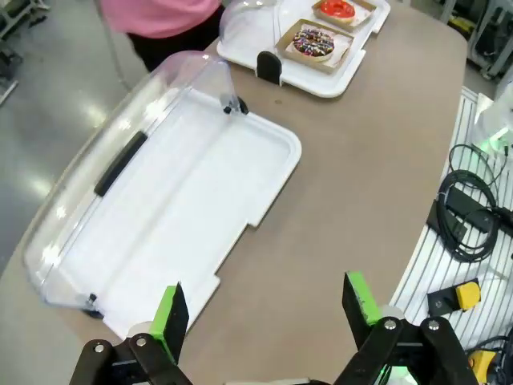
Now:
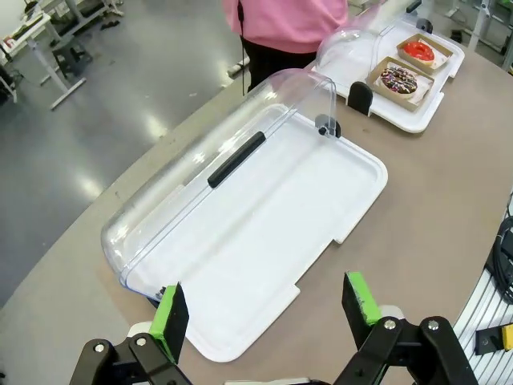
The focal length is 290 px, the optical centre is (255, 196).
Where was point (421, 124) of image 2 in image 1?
[339, 87]
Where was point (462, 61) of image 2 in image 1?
[387, 14]
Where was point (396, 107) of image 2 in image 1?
[311, 72]
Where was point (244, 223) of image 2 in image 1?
[159, 218]
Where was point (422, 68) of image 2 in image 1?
[341, 26]
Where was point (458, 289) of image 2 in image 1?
[393, 259]
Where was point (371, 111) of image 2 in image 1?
[282, 80]
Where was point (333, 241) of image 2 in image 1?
[247, 225]
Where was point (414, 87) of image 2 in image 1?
[331, 48]
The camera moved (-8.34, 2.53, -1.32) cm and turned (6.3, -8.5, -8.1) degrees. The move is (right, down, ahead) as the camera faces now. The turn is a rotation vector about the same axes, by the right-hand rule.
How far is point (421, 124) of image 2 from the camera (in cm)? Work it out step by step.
Match in image 1: (339, 87)
Lens distortion: too large to triangulate
Depth by eye ≈ 53.2 cm
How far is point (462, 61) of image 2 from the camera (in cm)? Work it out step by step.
Match in image 1: (387, 14)
Lens distortion: too large to triangulate
Depth by eye ≈ 61.9 cm
